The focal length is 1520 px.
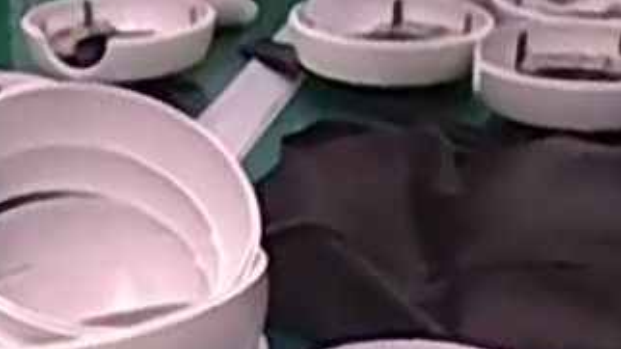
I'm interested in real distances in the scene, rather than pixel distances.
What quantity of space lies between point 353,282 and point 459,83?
303 millimetres

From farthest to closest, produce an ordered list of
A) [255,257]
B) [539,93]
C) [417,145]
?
1. [539,93]
2. [417,145]
3. [255,257]

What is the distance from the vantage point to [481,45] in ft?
2.908

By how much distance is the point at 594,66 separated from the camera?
884 mm

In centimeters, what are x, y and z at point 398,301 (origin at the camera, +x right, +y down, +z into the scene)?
(3.4, 4.9, 59.3)

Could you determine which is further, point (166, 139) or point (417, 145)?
point (417, 145)

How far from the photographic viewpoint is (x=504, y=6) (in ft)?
3.065

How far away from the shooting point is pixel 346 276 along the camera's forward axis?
60.2 centimetres

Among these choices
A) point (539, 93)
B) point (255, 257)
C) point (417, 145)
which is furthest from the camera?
point (539, 93)

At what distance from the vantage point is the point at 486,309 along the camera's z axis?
1.883 feet

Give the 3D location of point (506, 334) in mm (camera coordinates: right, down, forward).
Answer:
(71, 58, 561)

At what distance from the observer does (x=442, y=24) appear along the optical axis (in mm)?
938

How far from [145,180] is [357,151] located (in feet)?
0.367

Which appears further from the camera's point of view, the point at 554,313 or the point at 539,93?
the point at 539,93

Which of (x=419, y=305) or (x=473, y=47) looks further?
(x=473, y=47)

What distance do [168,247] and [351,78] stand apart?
326 millimetres

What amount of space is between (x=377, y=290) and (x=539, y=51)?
332 mm

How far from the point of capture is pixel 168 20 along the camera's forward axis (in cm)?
96.7

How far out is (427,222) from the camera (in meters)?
0.619

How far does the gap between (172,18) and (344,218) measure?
0.379 meters

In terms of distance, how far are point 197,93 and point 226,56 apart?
3.9cm

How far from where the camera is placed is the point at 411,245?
0.614 m

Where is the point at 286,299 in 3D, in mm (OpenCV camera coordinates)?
(-10, 51, 619)
